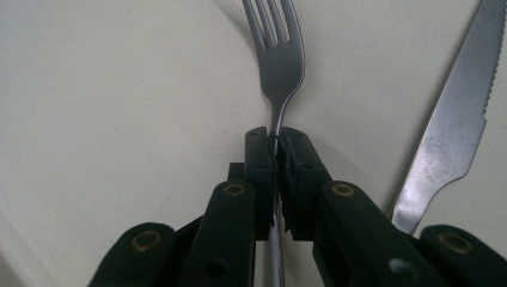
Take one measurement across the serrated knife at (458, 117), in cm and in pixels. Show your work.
True span ≈ 2.0 cm
Edges: (435, 108), (483, 127)
Span in pixels = √((483 - 435)² + (127 - 108)²) = 52 px
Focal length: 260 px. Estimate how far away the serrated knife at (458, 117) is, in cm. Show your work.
Depth = focal length × true span / span in pixels = 260 × 2.0 / 52 = 10.0 cm
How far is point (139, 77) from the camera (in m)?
0.127
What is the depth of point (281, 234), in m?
0.094
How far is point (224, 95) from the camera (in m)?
0.122
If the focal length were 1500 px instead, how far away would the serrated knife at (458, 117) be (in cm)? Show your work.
Depth = focal length × true span / span in pixels = 1500 × 2.0 / 52 = 57.7 cm
